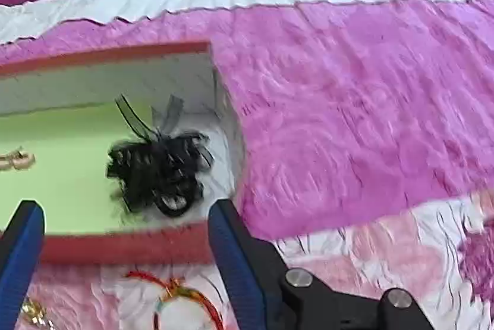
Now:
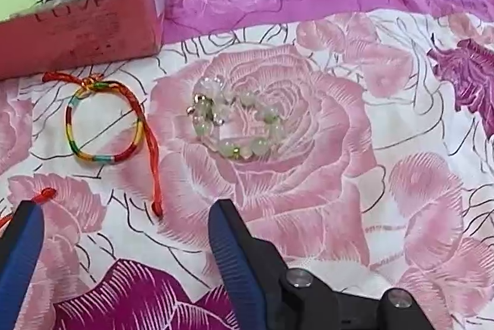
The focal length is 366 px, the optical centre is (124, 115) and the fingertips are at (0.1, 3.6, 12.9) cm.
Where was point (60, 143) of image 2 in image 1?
out of view
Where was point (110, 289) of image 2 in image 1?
out of view
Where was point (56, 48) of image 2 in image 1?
[138, 248]
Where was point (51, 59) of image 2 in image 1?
[132, 255]
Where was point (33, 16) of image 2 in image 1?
[128, 235]
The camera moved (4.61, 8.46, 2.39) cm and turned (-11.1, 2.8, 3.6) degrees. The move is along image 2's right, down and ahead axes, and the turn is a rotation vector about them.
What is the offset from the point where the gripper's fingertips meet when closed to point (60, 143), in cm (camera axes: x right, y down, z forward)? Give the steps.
In image 1: out of view, so can't triangulate
Depth by eye ≈ 18.9 cm
Right of the camera = (x - centre x) · depth / focal length = (60 - 124) · 18.9 / 366 = -3.3 cm
Down from the camera = (y - centre y) · depth / focal length = (143 - 115) · 18.9 / 366 = 1.4 cm
From the fingertips = (right, down, depth) - fingertips = (-3.3, 1.4, 18.9) - (0.1, 3.6, 12.9) = (-3.4, -2.2, 6.0) cm
Between the fingers? no
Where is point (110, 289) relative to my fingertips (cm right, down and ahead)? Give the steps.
In image 1: out of view, so can't triangulate
Depth by eye ≈ 12.8 cm
Right of the camera ≈ -0.5 cm
Down from the camera ≈ 6.6 cm
From the fingertips = (right, down, depth) - fingertips = (-0.5, 6.6, 12.8) - (0.1, 3.6, 12.9) = (-0.6, 3.0, -0.1) cm
Between the fingers? no
